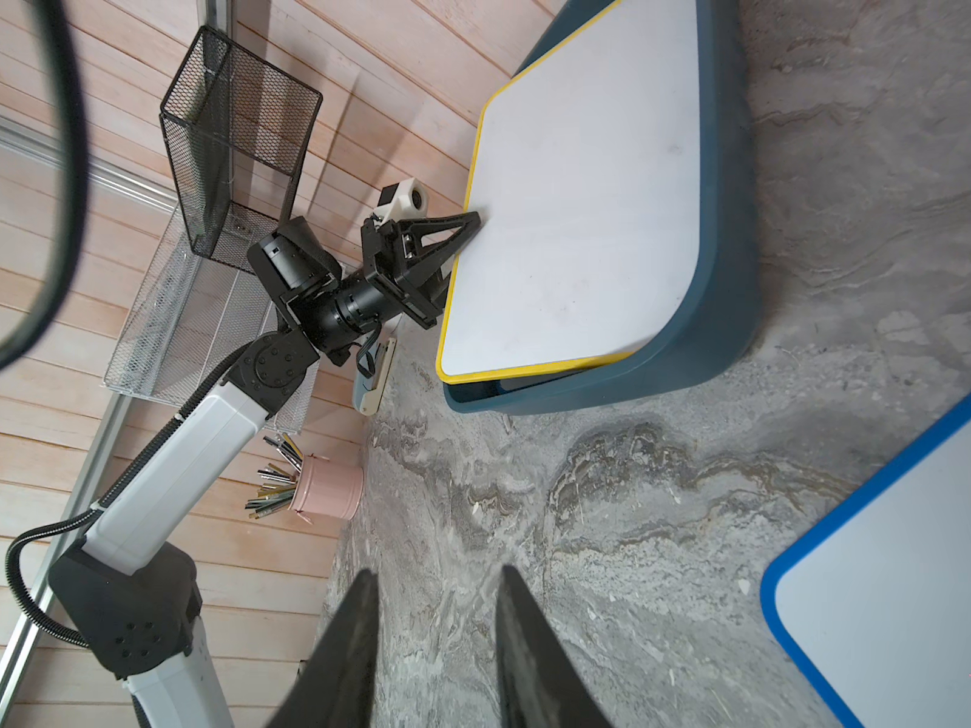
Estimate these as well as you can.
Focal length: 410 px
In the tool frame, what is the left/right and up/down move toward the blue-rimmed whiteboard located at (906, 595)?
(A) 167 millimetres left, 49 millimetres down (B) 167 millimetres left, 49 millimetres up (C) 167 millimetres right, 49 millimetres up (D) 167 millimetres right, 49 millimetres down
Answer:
D
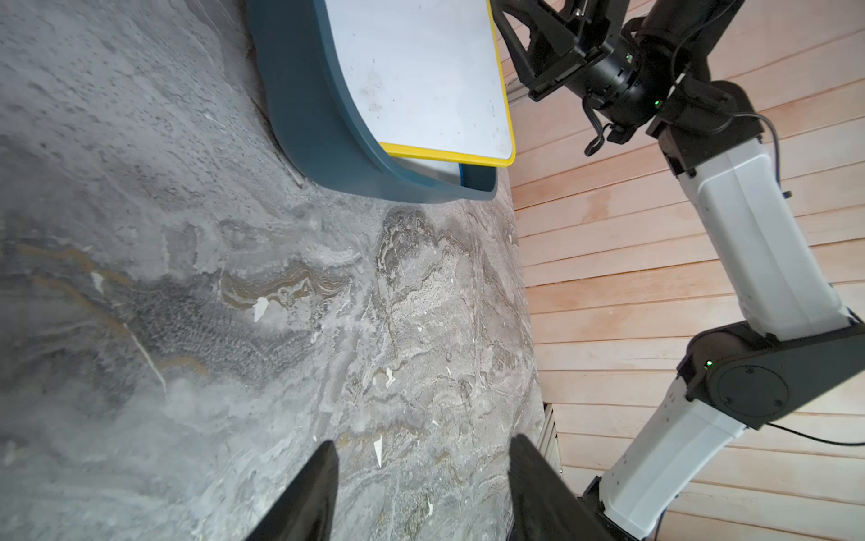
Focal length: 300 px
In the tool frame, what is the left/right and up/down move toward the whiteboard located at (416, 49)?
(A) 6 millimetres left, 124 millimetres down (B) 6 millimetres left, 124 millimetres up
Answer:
B
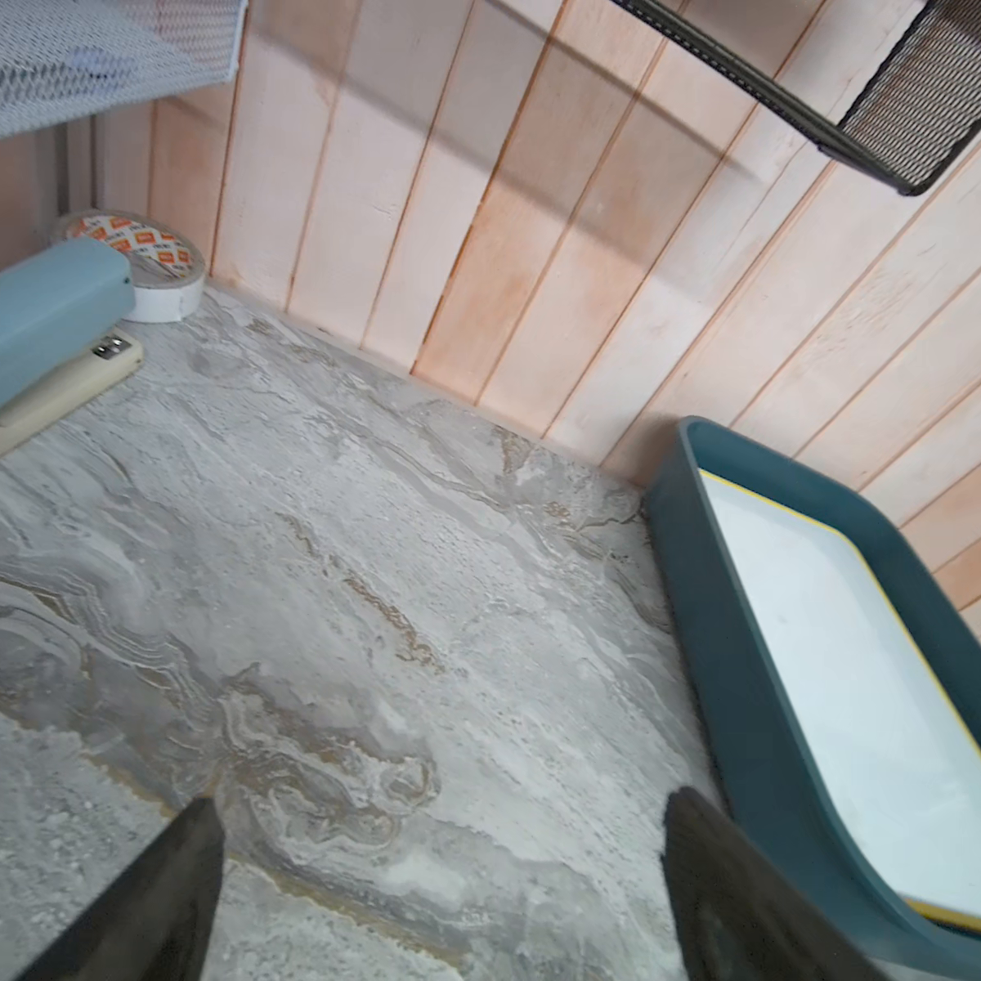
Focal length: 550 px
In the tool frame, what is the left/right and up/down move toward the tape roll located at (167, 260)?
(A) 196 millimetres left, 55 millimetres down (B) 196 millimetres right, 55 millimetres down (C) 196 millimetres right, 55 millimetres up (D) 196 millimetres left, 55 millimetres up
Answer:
D
